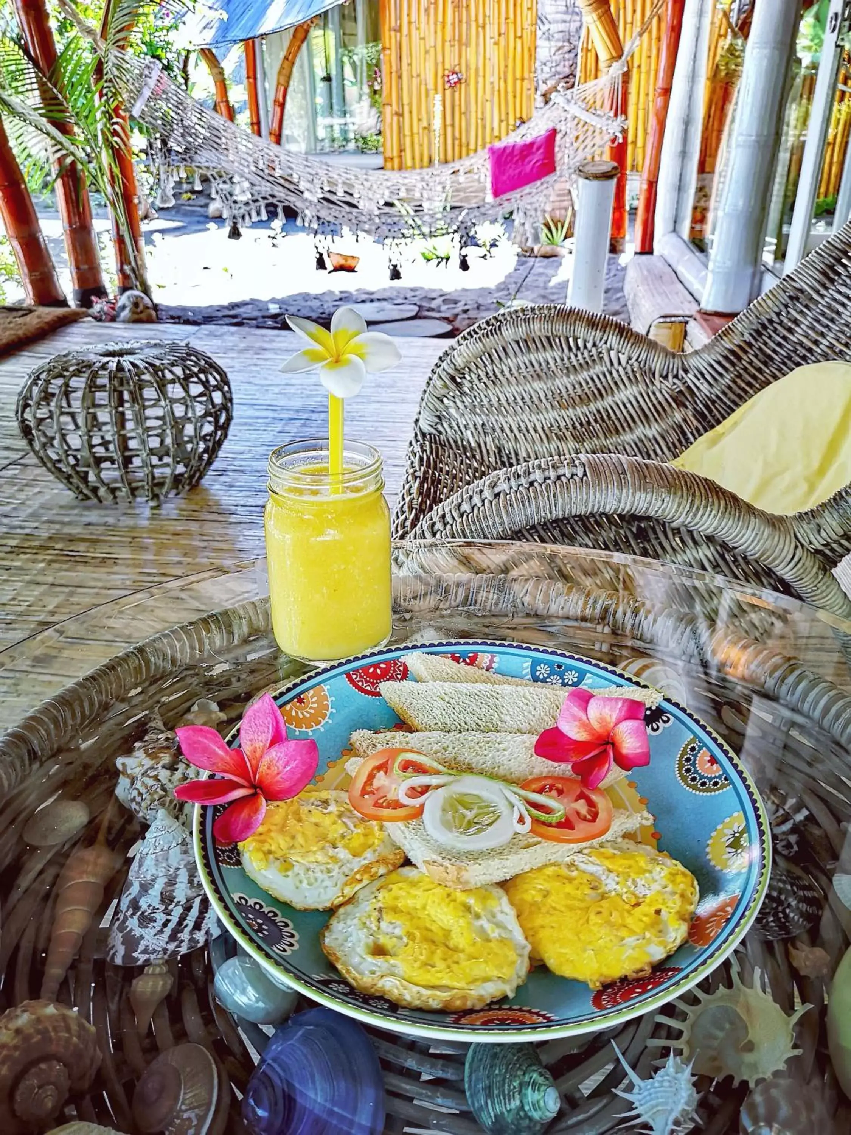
Question: Camera distance of pixel (33, 740)? Tell me briefly.
Answer: Pixel (33, 740) sits about 75.9 centimeters away.

Question: How far does the spiral shell near (735, 1032) sit from the seashell near (77, 908)? Tell me briefly.
Answer: roughly 32.8 centimeters

Question: Quick one: depth of the seashell near (77, 908)? Tell me briefly.
Answer: Roughly 64.6 centimeters.

Question: Let me check the distance from the fried egg near (428, 942) to pixel (207, 755). Tell me briefly.
Answer: It's about 15.1 centimeters.

Question: Depth to the fried egg near (428, 942), please. Tell me briefly.
Answer: Approximately 58.4 centimeters.

Question: I'd like the distance from the camera to the spiral shell near (735, 1032). Tell me briefly.
Answer: About 58.0 centimeters from the camera.

Question: From this vantage point, how far off is pixel (207, 755)? Tell me briefly.
Answer: Maybe 64.8 centimeters.

Question: Tell me the distance between the camera and pixel (23, 972). Tell me briefly.
Answer: It's 60.8 centimeters away.

